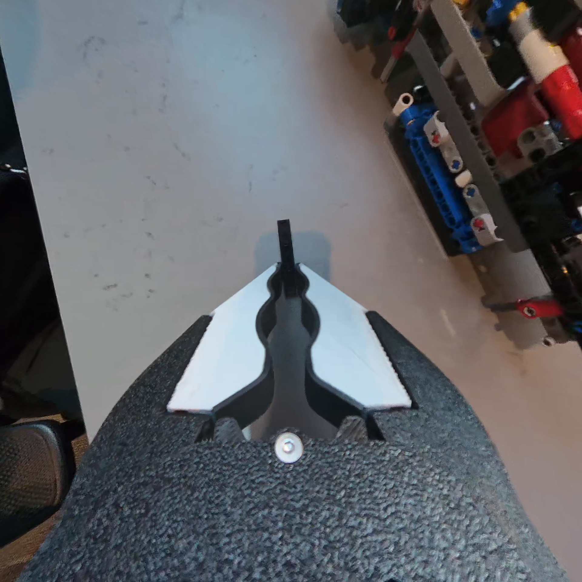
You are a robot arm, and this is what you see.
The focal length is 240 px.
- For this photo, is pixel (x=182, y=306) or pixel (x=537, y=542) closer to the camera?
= pixel (x=537, y=542)
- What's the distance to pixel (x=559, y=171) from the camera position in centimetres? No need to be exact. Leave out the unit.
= 9
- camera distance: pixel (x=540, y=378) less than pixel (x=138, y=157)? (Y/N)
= Y
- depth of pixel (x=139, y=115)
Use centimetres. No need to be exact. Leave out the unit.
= 17
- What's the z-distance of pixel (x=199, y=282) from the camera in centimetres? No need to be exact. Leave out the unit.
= 16
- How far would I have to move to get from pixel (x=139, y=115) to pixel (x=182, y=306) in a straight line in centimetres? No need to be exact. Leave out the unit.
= 14
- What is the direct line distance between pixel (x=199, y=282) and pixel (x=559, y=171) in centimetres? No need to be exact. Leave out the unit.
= 18
